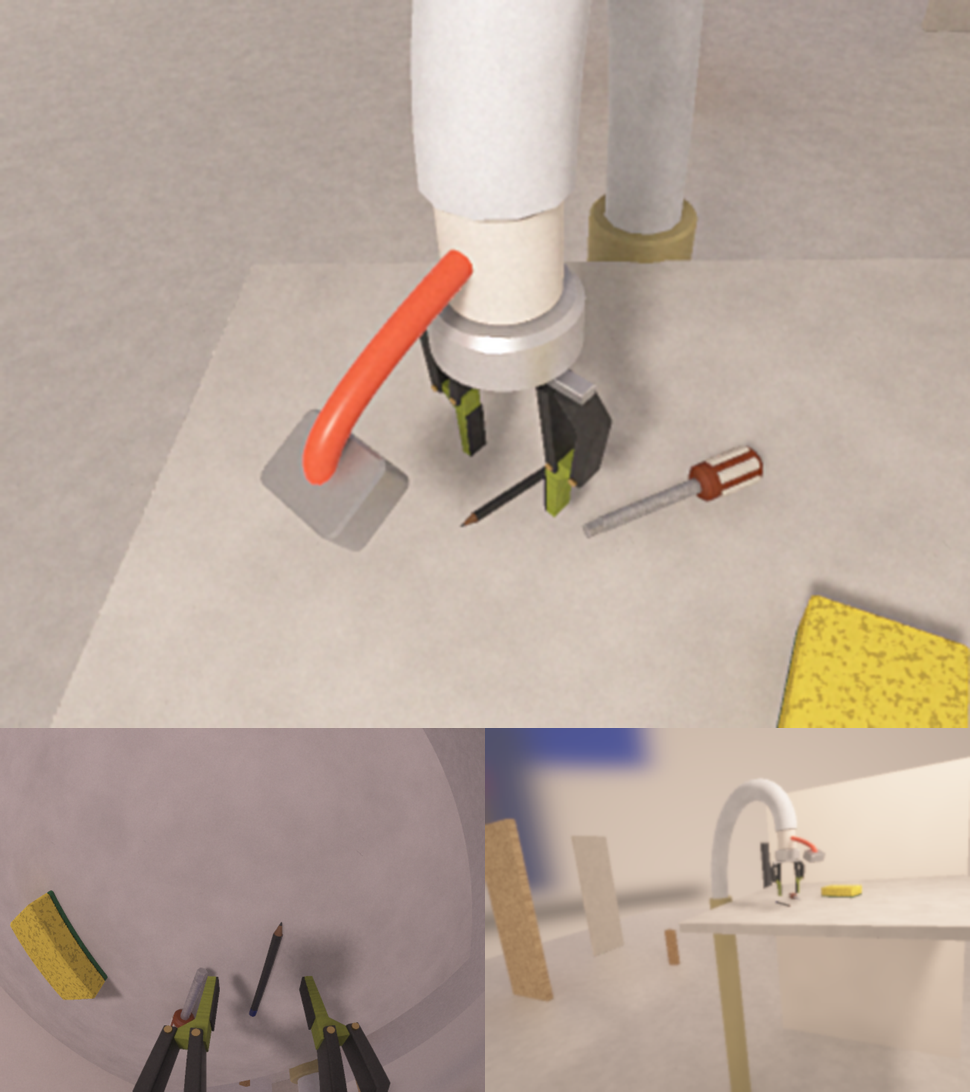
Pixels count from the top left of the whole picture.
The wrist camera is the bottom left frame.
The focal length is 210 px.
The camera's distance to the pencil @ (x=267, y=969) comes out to 16.8cm.
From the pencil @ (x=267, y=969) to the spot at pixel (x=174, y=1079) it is 41.1cm.
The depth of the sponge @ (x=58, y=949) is 13.7cm.
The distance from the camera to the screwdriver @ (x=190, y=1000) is 17.5cm.
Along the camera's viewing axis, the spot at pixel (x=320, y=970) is 17.9cm out.
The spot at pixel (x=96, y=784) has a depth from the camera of 10.7cm.
